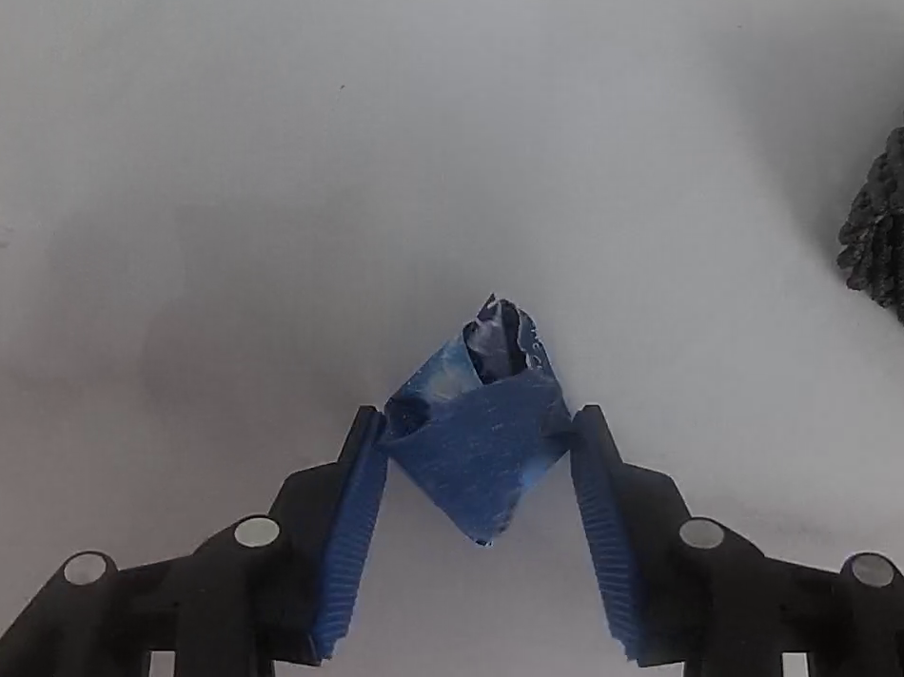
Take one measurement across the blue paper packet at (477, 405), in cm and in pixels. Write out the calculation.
True size ≈ 3.3 cm
Endpoints: (430, 358), (544, 472)
Apparent size = √((544 - 430)² + (472 - 358)²) = 161 px
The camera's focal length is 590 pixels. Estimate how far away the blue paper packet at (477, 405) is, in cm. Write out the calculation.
Distance = focal length × true size / apparent size = 590 × 3.3 / 161 = 12.1 cm
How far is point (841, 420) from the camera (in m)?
0.123
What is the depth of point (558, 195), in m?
0.147
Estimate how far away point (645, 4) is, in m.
0.168
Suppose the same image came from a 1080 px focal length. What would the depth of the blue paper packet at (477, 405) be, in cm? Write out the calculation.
Distance = focal length × true size / apparent size = 1080 × 3.3 / 161 = 22.1 cm
